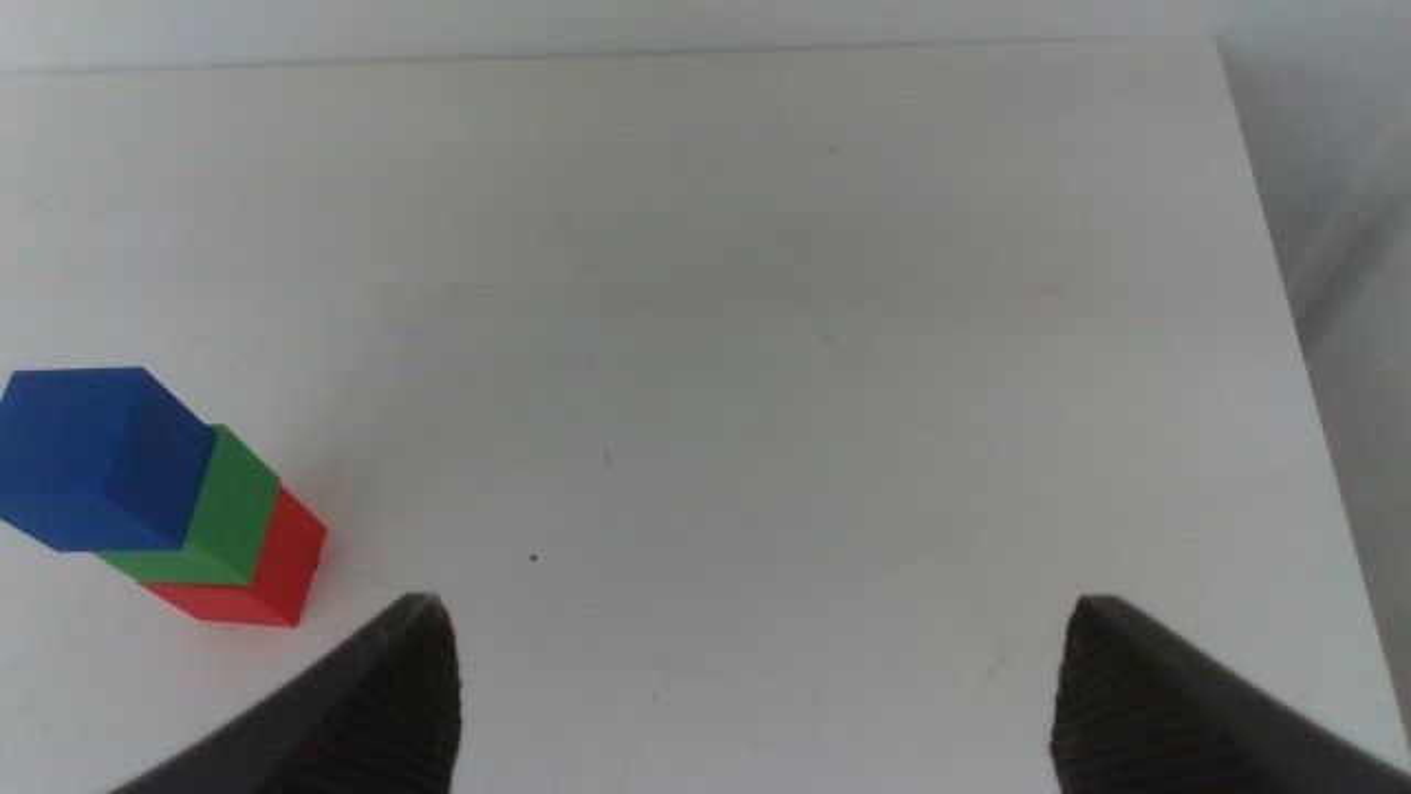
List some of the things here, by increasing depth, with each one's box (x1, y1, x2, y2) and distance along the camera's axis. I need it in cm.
- blue cube: [0, 368, 214, 551], 35.0 cm
- green cube: [97, 426, 280, 584], 41.0 cm
- red cube: [141, 487, 326, 626], 45.4 cm

